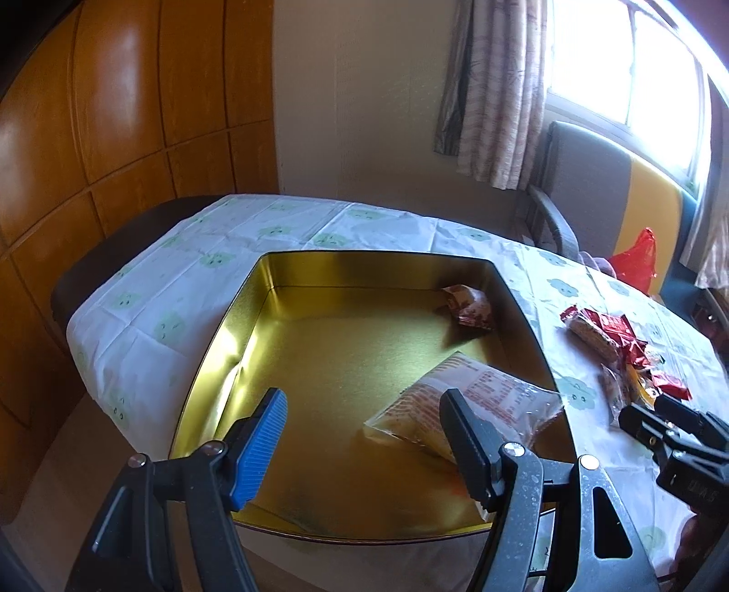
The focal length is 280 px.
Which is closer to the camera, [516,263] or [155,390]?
[155,390]

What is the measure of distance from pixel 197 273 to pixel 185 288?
35mm

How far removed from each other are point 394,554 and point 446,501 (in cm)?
5.6

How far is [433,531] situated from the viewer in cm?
15.1

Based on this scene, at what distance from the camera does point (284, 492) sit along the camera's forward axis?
0.172 metres

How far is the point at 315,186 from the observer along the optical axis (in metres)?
1.544

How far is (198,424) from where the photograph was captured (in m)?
0.180

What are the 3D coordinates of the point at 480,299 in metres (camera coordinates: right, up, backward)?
(0.130, 0.019, -0.286)

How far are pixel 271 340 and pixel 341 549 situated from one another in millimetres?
209

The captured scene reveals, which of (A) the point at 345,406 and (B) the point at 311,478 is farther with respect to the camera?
(A) the point at 345,406

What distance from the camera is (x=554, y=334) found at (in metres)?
0.298

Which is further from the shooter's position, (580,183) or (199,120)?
(199,120)

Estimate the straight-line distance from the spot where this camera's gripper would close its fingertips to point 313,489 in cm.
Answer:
10.9

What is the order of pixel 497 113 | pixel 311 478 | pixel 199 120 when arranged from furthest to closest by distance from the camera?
1. pixel 199 120
2. pixel 497 113
3. pixel 311 478

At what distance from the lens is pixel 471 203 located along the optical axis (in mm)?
1254

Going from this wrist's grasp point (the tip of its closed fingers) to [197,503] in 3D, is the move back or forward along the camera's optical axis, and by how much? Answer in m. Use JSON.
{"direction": "back", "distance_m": 0.082}

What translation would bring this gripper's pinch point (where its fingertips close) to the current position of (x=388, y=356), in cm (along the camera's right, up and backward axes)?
(2.6, -0.3, -13.8)

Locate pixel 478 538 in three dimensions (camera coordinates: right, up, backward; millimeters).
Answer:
(85, -161, -143)

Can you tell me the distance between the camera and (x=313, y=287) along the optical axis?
1.126 ft

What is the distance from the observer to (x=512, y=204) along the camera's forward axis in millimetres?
1159

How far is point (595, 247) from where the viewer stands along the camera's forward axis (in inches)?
32.89

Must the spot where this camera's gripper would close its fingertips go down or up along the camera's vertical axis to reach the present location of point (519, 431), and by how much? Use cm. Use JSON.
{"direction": "down", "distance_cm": 3.6}

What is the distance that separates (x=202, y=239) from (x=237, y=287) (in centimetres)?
20.5

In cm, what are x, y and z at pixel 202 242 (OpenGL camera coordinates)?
(-29.7, 14.0, -45.1)

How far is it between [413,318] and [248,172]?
1.474 m

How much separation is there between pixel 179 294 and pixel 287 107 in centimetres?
150.5

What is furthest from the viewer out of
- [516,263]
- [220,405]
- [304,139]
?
[304,139]
